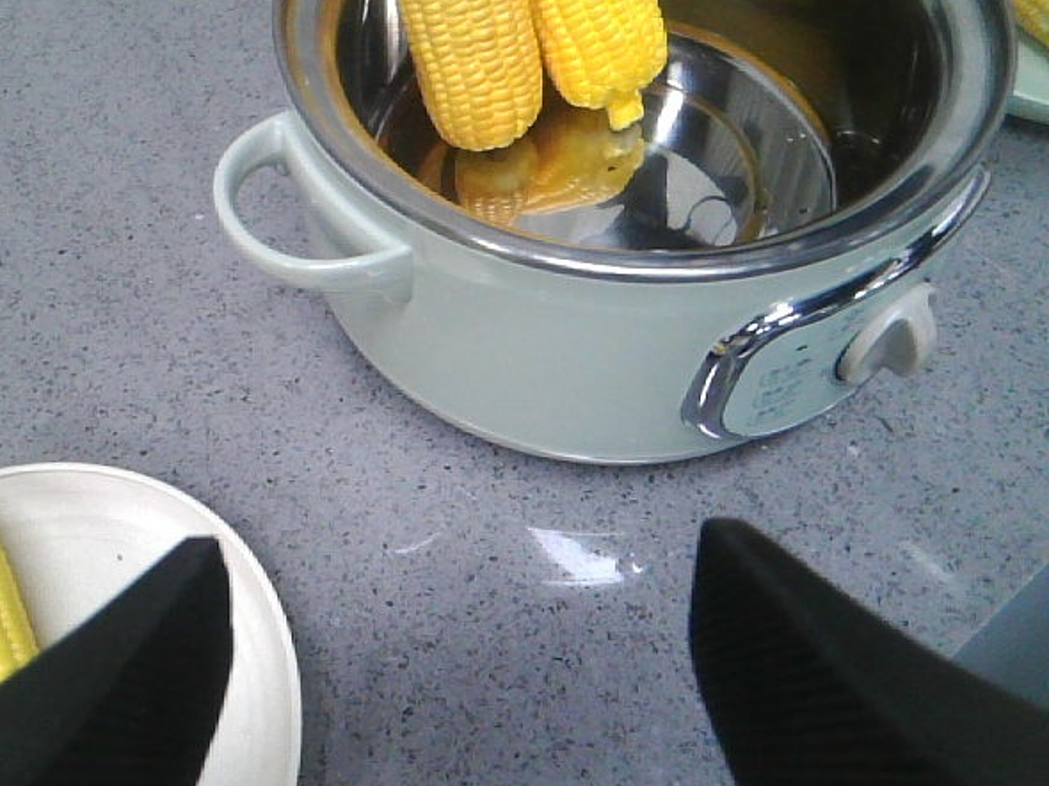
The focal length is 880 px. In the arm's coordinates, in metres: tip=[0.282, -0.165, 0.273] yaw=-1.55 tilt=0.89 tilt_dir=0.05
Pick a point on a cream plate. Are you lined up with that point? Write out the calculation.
Cream plate: pixel (82, 527)
Where the gripper would land, going straight down: (464, 753)
Offset right in the picture: about -0.142 m
Offset up in the picture: about 0.078 m
Picture right, in the arm's axes = (cos(yaw), sin(yaw)) = (cos(-1.55), sin(-1.55)) = (0.021, -1.000)
Picture up, in the arm's axes = (-sin(yaw), cos(yaw)) = (1.000, 0.021)
Move = offset right * picture right + offset up * picture up = -0.142 * (0.021, -1.000) + 0.078 * (1.000, 0.021) = (0.075, 0.144) m
Target = tip + move = (0.282, -0.165) + (0.075, 0.144) = (0.357, -0.021) m
Distance to move = sqrt(0.075^2 + 0.144^2) = 0.162 m
Lined up (within 0.02 m)? 0.162 >= 0.02, so no
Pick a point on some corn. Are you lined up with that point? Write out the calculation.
Corn: pixel (600, 27)
Where the gripper would land, going straight down: (464, 753)
Offset right in the picture: about 0.052 m
Offset up in the picture: about 0.242 m
Picture right, in the arm's axes = (cos(yaw), sin(yaw)) = (cos(-1.55), sin(-1.55)) = (0.021, -1.000)
Picture up, in the arm's axes = (-sin(yaw), cos(yaw)) = (1.000, 0.021)
Move = offset right * picture right + offset up * picture up = 0.052 * (0.021, -1.000) + 0.242 * (1.000, 0.021) = (0.243, -0.047) m
Target = tip + move = (0.282, -0.165) + (0.243, -0.047) = (0.525, -0.212) m
Distance to move = sqrt(0.243^2 + (-0.047)^2) = 0.248 m
Lined up (within 0.02 m)? 0.248 >= 0.02, so no
